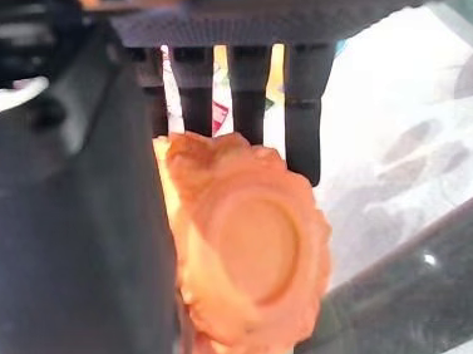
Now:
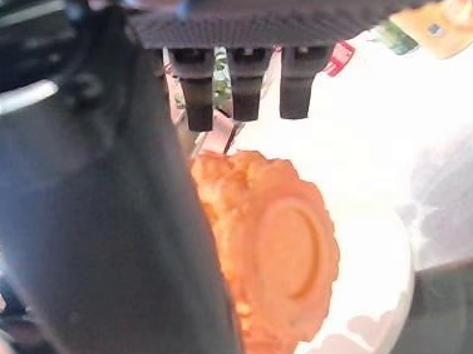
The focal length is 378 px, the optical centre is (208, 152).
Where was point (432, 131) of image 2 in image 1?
hidden
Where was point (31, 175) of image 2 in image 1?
moved
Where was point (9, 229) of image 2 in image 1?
on the gripper
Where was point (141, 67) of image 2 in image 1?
on the gripper
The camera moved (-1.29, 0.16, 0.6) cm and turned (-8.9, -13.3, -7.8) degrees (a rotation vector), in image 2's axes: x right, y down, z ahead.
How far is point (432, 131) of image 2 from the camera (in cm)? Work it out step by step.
Same point in image 1: hidden, so can't triangulate
Depth ≈ 39.9 cm
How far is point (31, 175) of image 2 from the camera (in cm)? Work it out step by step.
Same point in image 1: it moved, so can't triangulate
Depth ≈ 5.7 cm
